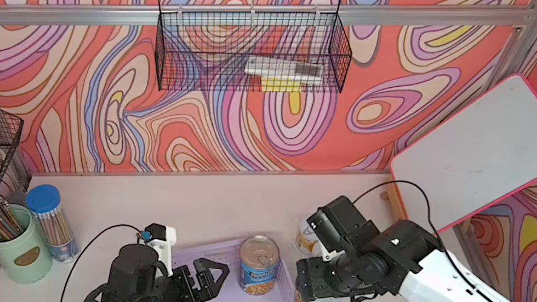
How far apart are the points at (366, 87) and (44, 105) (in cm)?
78.6
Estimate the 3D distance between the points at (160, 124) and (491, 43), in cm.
77.8
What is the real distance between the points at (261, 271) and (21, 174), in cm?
74.2
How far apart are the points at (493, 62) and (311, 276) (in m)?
0.729
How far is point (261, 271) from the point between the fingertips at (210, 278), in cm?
15.1
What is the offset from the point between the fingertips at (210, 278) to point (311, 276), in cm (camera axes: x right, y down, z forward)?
15.9, -1.8, -10.8
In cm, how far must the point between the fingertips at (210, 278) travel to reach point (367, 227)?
31.4
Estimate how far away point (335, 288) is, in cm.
67.6
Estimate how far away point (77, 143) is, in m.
1.184
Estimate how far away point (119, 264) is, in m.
0.607
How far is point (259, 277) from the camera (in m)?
0.926
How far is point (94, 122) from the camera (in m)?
1.139
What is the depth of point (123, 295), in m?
0.614
